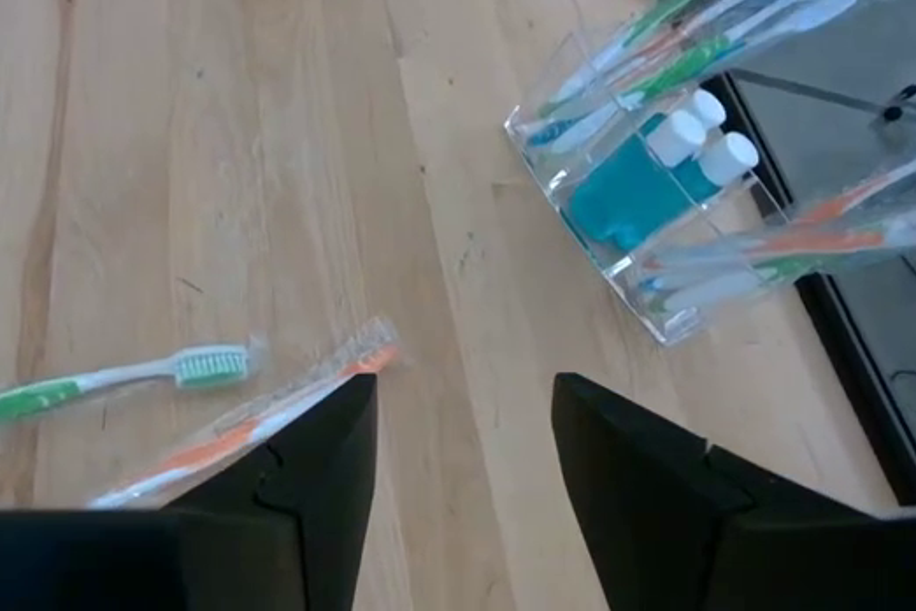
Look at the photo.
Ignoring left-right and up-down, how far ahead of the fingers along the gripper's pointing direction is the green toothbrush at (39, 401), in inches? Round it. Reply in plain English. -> To be level with the green toothbrush at (39, 401), the gripper must still advance 3 inches.
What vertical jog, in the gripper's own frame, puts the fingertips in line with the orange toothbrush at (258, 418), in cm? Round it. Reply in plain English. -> The gripper's vertical error to the orange toothbrush at (258, 418), expressed in its own frame, is 8 centimeters down.
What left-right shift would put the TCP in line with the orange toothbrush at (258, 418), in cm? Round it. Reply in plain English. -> I need to move sideways to line up with the orange toothbrush at (258, 418), and the move is 8 centimeters left.
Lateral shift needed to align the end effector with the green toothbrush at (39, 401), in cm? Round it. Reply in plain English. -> The left/right displacement of the green toothbrush at (39, 401) relative to the tool tip is 15 centimeters left.
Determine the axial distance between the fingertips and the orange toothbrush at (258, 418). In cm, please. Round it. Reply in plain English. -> Measured along the approach axis, the fingertips are short of the orange toothbrush at (258, 418) by 11 centimeters.
